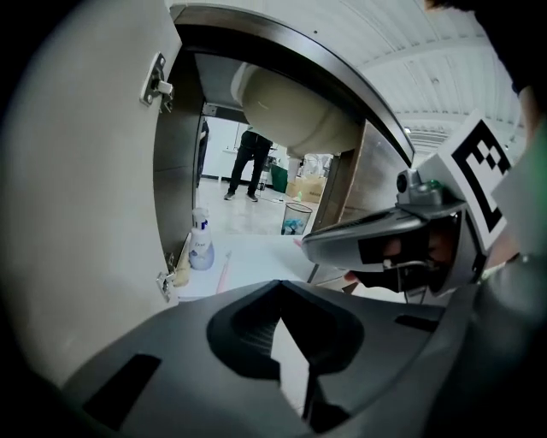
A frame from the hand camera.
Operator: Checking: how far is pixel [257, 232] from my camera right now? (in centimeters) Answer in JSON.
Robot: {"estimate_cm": 111.3}
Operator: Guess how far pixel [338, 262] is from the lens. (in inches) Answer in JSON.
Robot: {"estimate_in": 3.7}
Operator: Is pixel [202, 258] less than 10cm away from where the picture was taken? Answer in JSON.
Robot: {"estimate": false}
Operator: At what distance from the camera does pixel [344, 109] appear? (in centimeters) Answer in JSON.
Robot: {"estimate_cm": 18.6}
